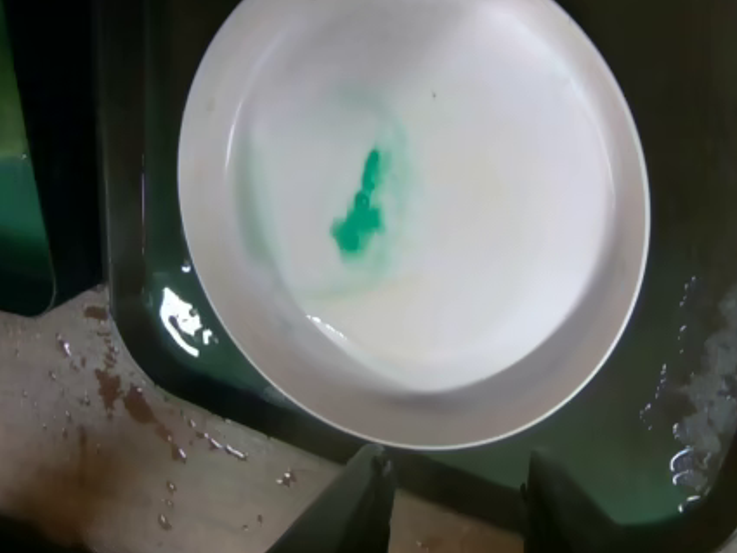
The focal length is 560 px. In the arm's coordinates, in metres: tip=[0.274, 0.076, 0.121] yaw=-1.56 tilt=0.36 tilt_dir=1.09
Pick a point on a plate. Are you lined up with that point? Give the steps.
Plate: pixel (413, 172)
Going straight down, the gripper lands at: (563, 277)
Gap right in the image ≈ -0.061 m
Gap up in the image ≈ 0.037 m
Image right, in the arm's axes = (cos(yaw), sin(yaw)) = (cos(-1.56), sin(-1.56)) = (0.011, -1.000)
Image up, in the arm's axes = (-sin(yaw), cos(yaw)) = (1.000, 0.011)
Move = gap right × image right + gap up × image up = -0.061 × (0.011, -1.000) + 0.037 × (1.000, 0.011) = (0.036, 0.061) m
Goal = tip + move = (0.274, 0.076) + (0.036, 0.061) = (0.310, 0.137) m
Length of the move = √(0.036² + 0.061²) = 0.071 m
Lined up (within 0.02 m)? 0.071 ≥ 0.02, so no
